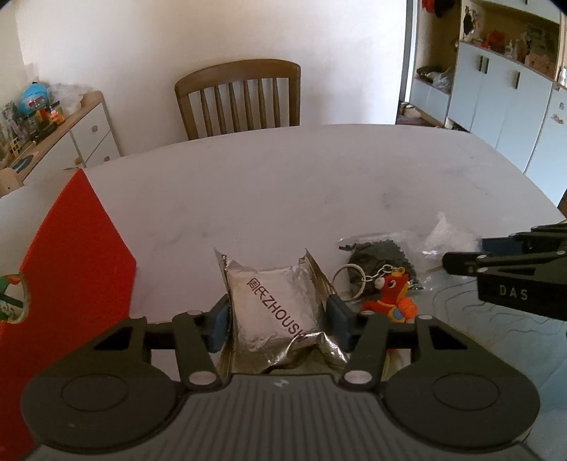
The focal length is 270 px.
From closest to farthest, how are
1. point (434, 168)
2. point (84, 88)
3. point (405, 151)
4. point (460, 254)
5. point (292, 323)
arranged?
point (292, 323) < point (460, 254) < point (434, 168) < point (405, 151) < point (84, 88)

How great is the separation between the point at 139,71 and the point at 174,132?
0.31 metres

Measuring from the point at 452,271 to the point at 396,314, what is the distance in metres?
0.07

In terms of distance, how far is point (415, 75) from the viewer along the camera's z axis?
2183mm

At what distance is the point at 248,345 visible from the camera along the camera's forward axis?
0.401ft

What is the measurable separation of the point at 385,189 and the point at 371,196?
2.6cm

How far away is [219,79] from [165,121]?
0.964 feet

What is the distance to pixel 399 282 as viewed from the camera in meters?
0.17

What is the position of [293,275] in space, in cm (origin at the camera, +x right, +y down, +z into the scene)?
(0.7, 2.2, 15.4)

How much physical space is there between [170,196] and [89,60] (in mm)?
934

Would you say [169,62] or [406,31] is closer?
[169,62]

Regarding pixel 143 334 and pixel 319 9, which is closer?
pixel 143 334

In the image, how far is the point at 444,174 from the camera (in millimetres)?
302

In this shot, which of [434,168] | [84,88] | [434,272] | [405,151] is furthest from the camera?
[84,88]

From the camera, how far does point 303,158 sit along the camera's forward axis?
32.9cm

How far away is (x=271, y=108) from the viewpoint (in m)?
0.93

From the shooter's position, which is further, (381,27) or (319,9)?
(381,27)

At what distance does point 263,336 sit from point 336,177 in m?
0.22

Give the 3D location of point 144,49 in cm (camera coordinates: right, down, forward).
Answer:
(-49.7, -68.4, 69.8)

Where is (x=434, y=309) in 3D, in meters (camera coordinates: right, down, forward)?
(0.121, 0.056, 0.177)

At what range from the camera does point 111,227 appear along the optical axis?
179mm

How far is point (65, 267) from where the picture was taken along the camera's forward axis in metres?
0.12

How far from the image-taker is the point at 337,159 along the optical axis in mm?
325
